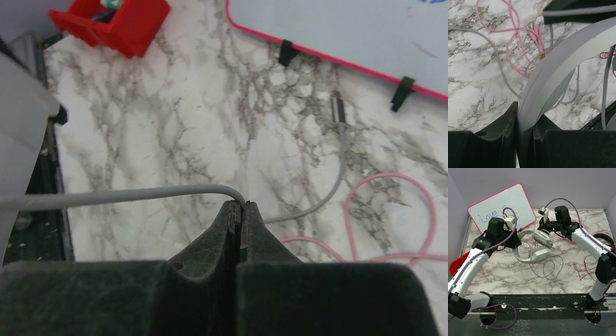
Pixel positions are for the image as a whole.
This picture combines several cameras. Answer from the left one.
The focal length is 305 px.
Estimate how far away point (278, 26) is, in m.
0.390
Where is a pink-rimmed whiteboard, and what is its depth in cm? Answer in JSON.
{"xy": [389, 35], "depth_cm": 32.2}
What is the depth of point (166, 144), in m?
0.431
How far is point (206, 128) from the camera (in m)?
0.420
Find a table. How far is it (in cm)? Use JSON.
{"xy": [166, 126], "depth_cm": 44.0}
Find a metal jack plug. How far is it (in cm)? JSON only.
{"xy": [337, 108], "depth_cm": 36.5}
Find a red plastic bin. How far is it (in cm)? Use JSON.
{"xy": [113, 24], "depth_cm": 41.6}
